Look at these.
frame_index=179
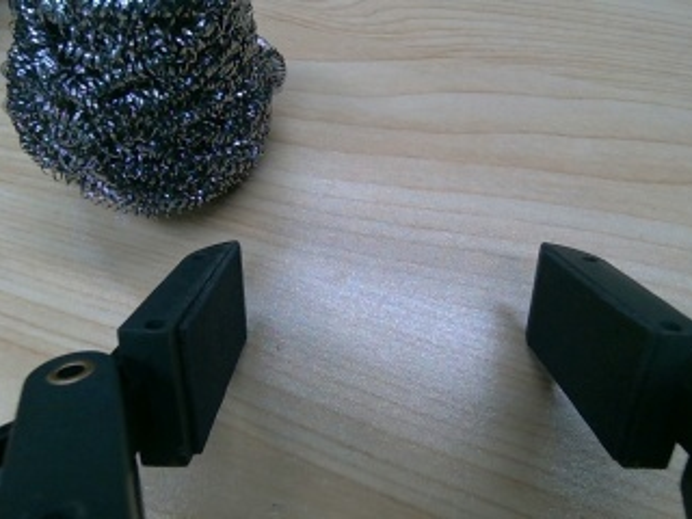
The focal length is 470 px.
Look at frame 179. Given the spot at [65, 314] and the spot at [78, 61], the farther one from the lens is the spot at [65, 314].
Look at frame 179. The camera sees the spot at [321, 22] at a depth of 160 mm.
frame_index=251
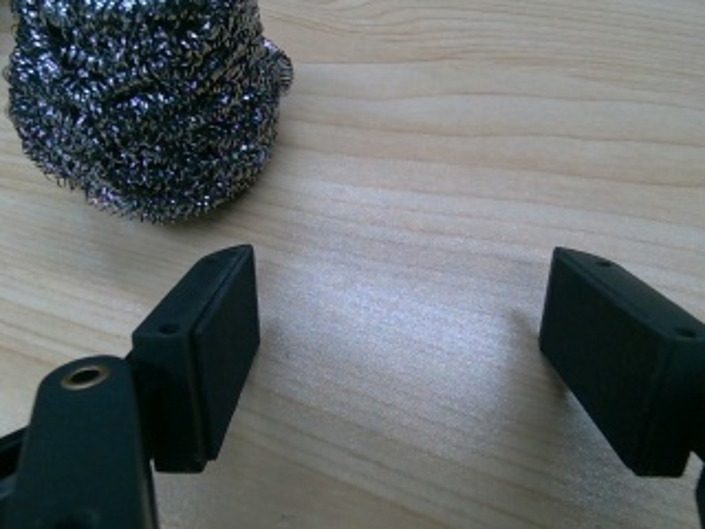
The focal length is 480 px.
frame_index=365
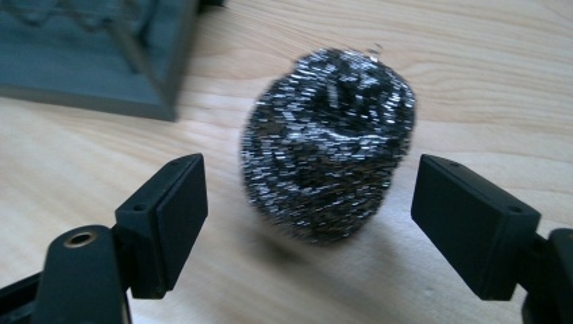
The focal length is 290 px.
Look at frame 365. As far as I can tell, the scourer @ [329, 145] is 78 mm from the camera.
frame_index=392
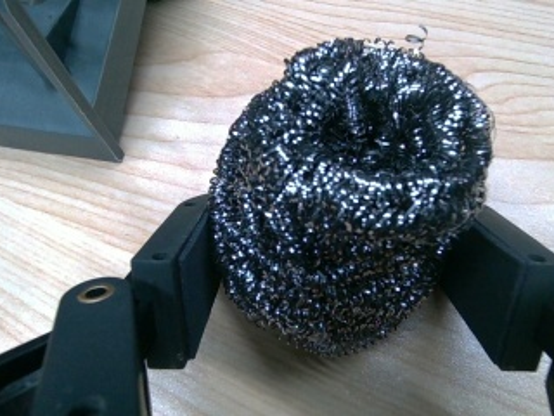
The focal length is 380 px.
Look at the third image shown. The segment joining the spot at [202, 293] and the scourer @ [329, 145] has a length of 78 mm.
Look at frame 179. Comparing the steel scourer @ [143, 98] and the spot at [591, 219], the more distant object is the spot at [591, 219].
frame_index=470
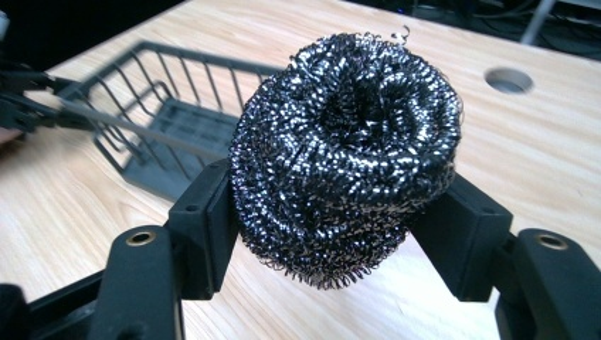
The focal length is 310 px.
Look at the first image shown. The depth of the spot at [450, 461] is 95 mm.
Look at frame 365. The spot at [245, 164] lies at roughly 98 mm from the camera.
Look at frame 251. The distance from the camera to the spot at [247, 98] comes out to 106 mm.
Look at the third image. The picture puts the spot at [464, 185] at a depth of 75 mm.
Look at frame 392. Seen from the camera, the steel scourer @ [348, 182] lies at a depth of 57 mm.
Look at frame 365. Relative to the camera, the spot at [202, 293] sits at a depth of 113 mm.
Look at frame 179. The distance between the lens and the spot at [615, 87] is 146 mm.
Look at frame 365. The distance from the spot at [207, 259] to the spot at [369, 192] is 71 mm.
